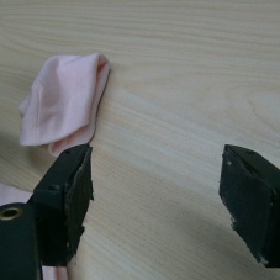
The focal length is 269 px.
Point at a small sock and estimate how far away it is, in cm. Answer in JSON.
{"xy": [63, 103], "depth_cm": 19.8}
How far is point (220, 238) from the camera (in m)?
0.131
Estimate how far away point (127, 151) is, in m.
0.175
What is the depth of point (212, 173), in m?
0.148
